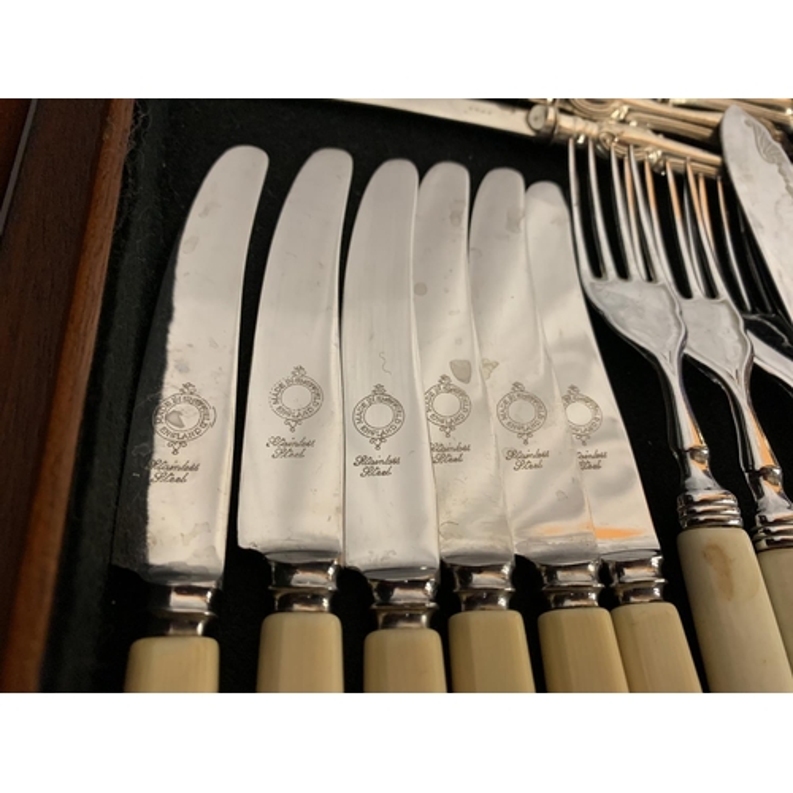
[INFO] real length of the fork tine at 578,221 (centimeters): 4.6
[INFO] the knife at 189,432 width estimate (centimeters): 2.5
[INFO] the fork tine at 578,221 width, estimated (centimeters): 0.3
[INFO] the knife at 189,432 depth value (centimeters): 26.2
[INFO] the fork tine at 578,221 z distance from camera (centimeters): 33.8
